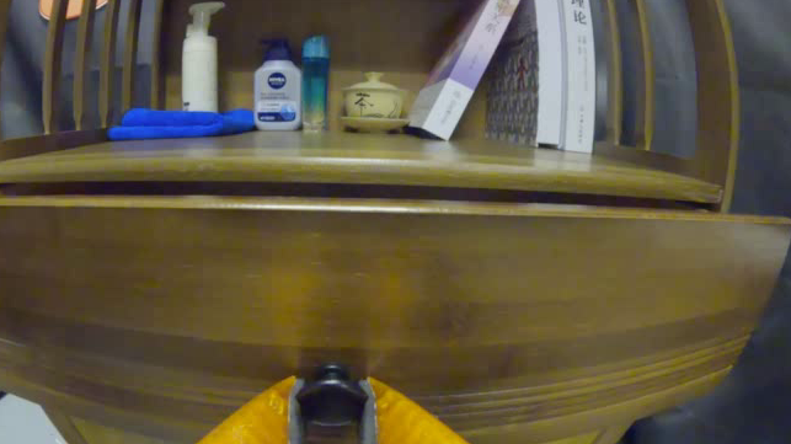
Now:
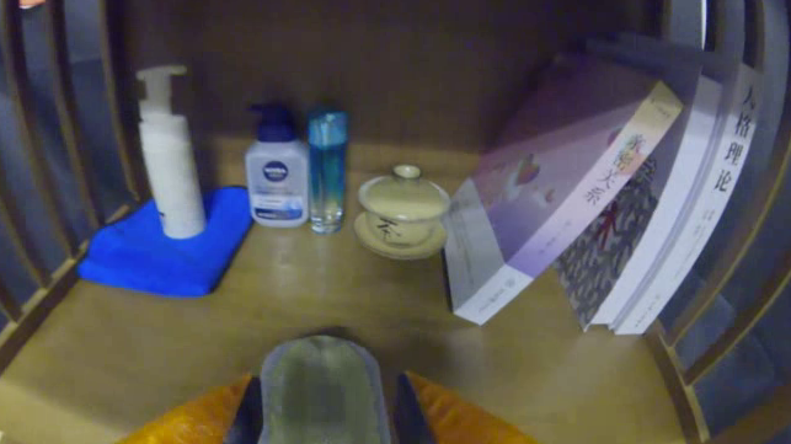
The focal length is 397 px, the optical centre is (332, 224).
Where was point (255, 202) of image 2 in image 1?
[259, 108]
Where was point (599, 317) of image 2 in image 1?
[542, 131]
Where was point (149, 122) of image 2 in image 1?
[192, 37]
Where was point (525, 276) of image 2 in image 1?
[466, 87]
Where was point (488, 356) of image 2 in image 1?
[458, 143]
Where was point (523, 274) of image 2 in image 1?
[463, 86]
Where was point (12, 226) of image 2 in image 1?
[82, 68]
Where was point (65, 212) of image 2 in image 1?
[112, 91]
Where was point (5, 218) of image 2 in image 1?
[80, 60]
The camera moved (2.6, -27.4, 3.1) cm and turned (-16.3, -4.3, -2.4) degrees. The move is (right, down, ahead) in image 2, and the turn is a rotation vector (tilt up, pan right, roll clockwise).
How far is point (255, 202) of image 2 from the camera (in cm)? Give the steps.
In image 1: (259, 108)
Lens distortion: too large to triangulate
Depth by eye: about 38.1 cm
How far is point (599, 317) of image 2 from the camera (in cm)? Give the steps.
In image 1: (542, 131)
Lens distortion: too large to triangulate
Depth by eye: about 25.9 cm
